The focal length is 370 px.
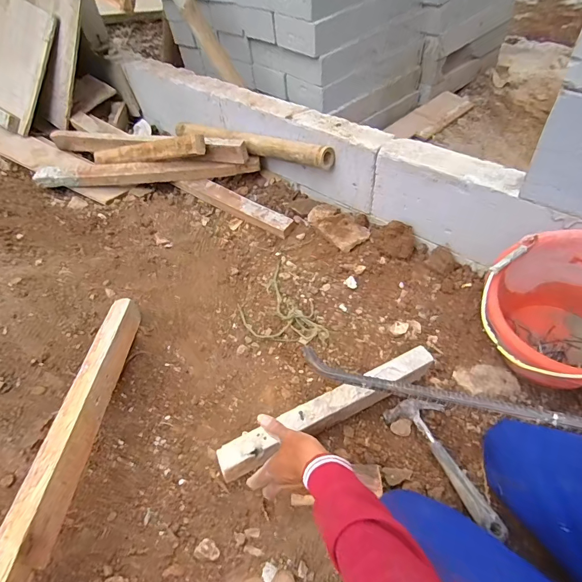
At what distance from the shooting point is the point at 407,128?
172.6cm

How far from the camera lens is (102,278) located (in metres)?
0.834

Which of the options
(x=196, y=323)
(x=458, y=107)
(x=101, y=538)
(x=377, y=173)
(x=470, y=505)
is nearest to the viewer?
(x=101, y=538)

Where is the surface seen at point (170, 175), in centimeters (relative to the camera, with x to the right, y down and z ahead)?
(-40.5, -39.0, 126.3)

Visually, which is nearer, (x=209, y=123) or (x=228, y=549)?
(x=228, y=549)

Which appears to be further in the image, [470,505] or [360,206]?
[360,206]

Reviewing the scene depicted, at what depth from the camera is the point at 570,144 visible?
0.635 metres

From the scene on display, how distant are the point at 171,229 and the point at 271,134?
430mm

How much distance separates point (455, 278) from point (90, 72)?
1.935 m

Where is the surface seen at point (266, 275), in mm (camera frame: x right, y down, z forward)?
(-63, -42, 985)

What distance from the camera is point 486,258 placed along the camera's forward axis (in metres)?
0.901

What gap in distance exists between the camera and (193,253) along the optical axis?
1.037m

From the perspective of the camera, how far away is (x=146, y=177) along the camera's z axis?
127.4 cm

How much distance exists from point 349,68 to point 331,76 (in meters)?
0.109

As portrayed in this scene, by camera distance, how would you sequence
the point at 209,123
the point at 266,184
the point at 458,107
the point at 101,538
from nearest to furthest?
the point at 101,538
the point at 266,184
the point at 209,123
the point at 458,107

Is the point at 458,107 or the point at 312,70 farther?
the point at 458,107

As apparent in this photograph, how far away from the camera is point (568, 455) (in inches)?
19.97

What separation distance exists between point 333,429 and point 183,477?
0.883 ft

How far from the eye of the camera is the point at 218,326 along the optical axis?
835mm

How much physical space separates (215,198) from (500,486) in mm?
1046

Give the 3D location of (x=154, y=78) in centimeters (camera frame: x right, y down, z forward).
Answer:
(-54.0, -83.8, 147.6)

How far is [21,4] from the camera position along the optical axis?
1500 mm

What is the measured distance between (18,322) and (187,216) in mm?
601
